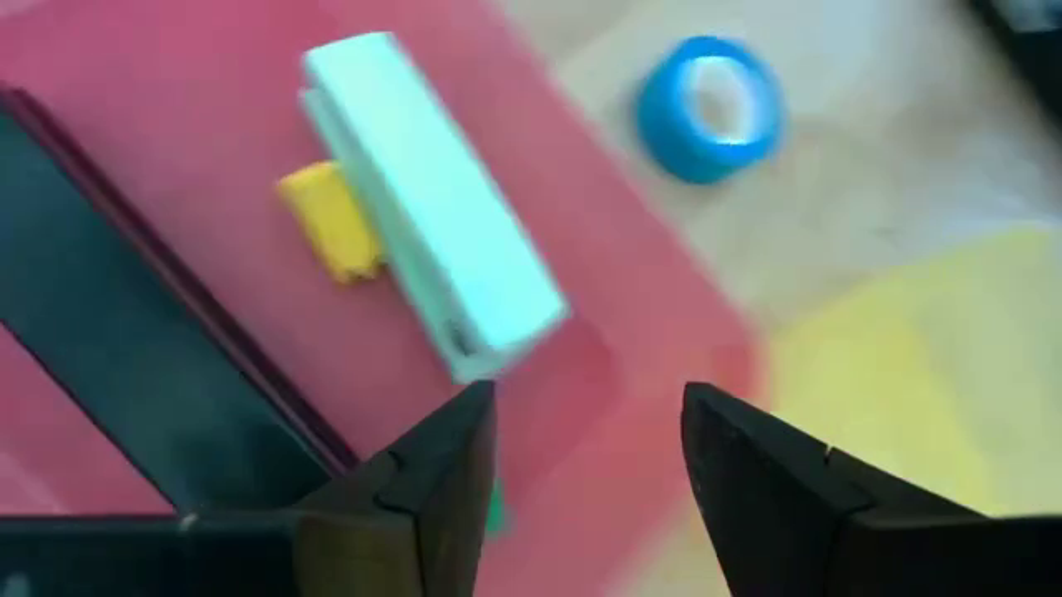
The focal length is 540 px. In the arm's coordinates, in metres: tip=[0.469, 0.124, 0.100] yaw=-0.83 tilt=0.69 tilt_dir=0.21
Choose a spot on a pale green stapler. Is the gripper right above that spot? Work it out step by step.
Pale green stapler: at (430, 216)
Going straight down, the gripper lands at: (462, 413)
Error right in the picture ≈ -0.024 m
Error up in the picture ≈ 0.054 m
Picture right, in the arm's axes = (cos(yaw), sin(yaw)) = (cos(-0.83), sin(-0.83)) = (0.675, -0.738)
Picture up, in the arm's axes = (-sin(yaw), cos(yaw)) = (0.738, 0.675)
Move = error right × picture right + error up × picture up = -0.024 × (0.675, -0.738) + 0.054 × (0.738, 0.675) = (0.024, 0.054) m
Target = tip + move = (0.469, 0.124) + (0.024, 0.054) = (0.493, 0.178) m
Length of the move = √(0.024² + 0.054²) = 0.059 m
Lined up (within 0.02 m)? 0.059 ≥ 0.02, so no
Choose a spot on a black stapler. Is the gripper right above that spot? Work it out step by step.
Black stapler: at (150, 347)
Going straight down, the gripper lands at: (462, 413)
Error right in the picture ≈ -0.087 m
Error up in the picture ≈ 0.013 m
Picture right, in the arm's axes = (cos(yaw), sin(yaw)) = (cos(-0.83), sin(-0.83)) = (0.675, -0.738)
Picture up, in the arm's axes = (-sin(yaw), cos(yaw)) = (0.738, 0.675)
Move = error right × picture right + error up × picture up = -0.087 × (0.675, -0.738) + 0.013 × (0.738, 0.675) = (-0.049, 0.073) m
Target = tip + move = (0.469, 0.124) + (-0.049, 0.073) = (0.420, 0.197) m
Length of the move = √((-0.049)² + 0.073²) = 0.088 m
Lined up (within 0.02 m)? 0.088 ≥ 0.02, so no
